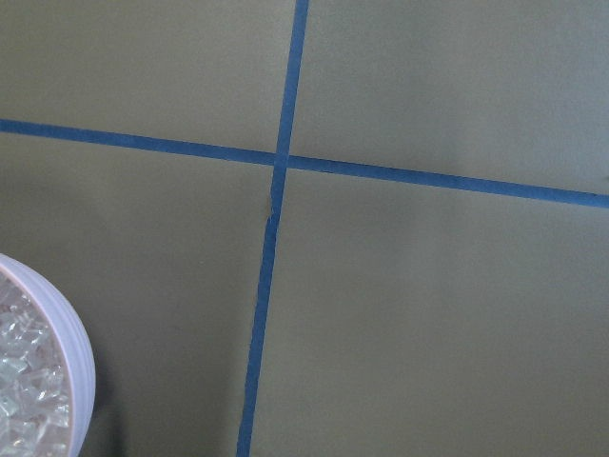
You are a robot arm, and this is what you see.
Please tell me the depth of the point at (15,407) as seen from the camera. Depth: 27.9 centimeters.
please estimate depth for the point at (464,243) The camera is 34.4 centimeters from the point at (464,243).
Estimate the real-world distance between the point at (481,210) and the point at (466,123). 7.0 centimeters or so.
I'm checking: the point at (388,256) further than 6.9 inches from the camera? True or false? True.
